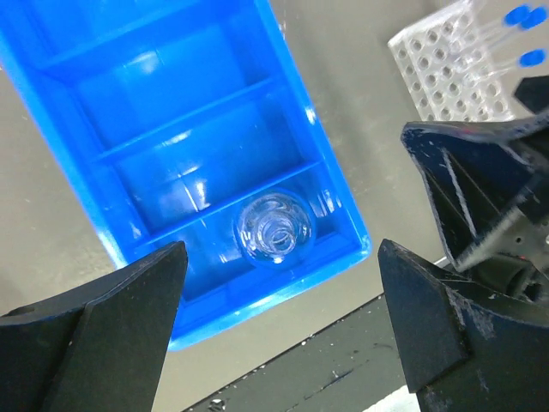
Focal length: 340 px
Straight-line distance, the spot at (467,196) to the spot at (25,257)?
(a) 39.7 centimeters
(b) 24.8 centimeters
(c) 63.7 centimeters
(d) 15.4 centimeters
a
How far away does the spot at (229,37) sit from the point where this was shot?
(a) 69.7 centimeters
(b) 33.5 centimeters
b
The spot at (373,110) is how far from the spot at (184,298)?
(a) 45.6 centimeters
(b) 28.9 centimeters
b
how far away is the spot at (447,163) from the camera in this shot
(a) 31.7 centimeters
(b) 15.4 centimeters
b
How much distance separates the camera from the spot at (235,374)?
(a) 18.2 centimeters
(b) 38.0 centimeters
b
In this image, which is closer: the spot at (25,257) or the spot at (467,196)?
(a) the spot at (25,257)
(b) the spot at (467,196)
b
